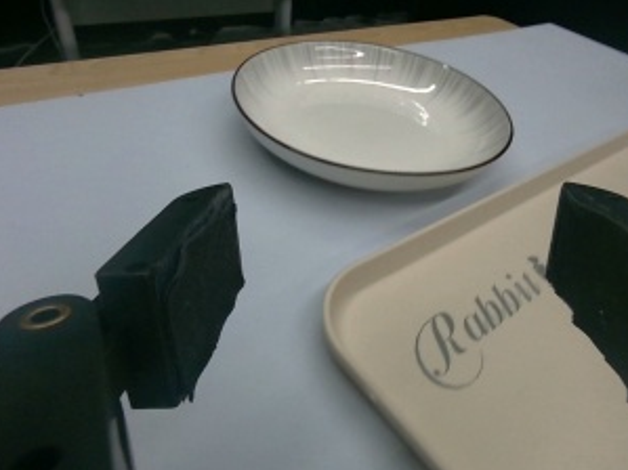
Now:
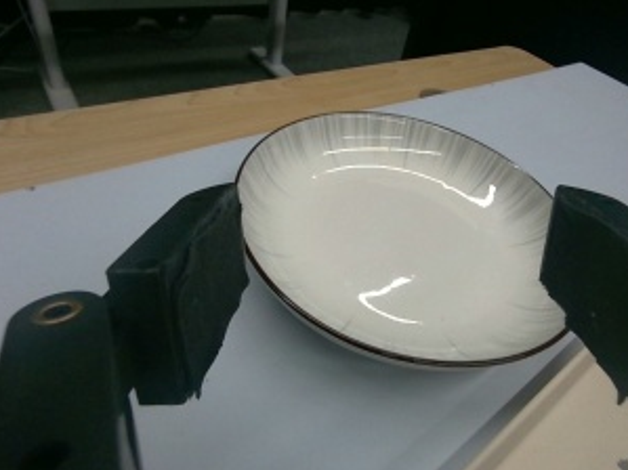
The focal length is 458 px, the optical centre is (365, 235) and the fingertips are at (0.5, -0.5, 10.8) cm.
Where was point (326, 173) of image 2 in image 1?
[307, 82]
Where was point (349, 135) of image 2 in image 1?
[327, 56]
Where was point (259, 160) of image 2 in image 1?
[252, 67]
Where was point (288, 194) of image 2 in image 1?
[276, 95]
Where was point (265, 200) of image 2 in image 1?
[257, 96]
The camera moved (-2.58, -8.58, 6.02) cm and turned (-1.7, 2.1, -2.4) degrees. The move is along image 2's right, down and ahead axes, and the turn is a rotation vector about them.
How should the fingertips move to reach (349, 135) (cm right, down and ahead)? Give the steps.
Same point in image 1: (327, 56)
Lens distortion: small
Corrected for the turn = (327, 56) rotated by (1.7, -2.1, 2.4) degrees = (317, 38)
Shift in y = 38 − 135 = -97 px
Pixels from centre = 38 − 235 = -197 px
Depth = (focal length × move down − pixels from centre × move ahead) ÷ shift = (458 × (-8.58) − (-197) × 6.02) ÷ (-97) = (-3929.64 − (-1185.94)) ÷ (-97) = -2743.7 ÷ (-97) = 28.3 cm
Right of the camera = (x − centre x) × depth ÷ focal length = (349 − 365) × 28.3 ÷ 458 = -1.0 cm
Down from the camera = (y − centre y) × depth ÷ focal length = (135 − 235) × 28.3 ÷ 458 = -6.2 cm
From the fingertips = (right, down, depth) − fingertips = (-1.0, -6.2, 28.3) − (0.5, -0.5, 10.8) = (-1.5, -5.7, 17.5) cm
Between the fingers? no
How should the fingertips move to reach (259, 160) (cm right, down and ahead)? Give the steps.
Same point in image 1: (252, 67)
Lens distortion: small
Corrected for the turn = (252, 67) rotated by (1.7, -2.1, 2.4) degrees = (240, 45)
Shift in y = 45 − 160 = -115 px
Pixels from centre = 45 − 235 = -190 px
Depth = (focal length × move down − pixels from centre × move ahead) ÷ shift = (458 × (-8.58) − (-190) × 6.02) ÷ (-115) = (-3929.64 − (-1143.8)) ÷ (-115) = -2785.84 ÷ (-115) = 24.2 cm
Right of the camera = (x − centre x) × depth ÷ focal length = (259 − 365) × 24.2 ÷ 458 = -5.6 cm
Down from the camera = (y − centre y) × depth ÷ focal length = (160 − 235) × 24.2 ÷ 458 = -4.0 cm
From the fingertips = (right, down, depth) − fingertips = (-5.6, -4.0, 24.2) − (0.5, -0.5, 10.8) = (-6.1, -3.5, 13.4) cm
Between the fingers? no
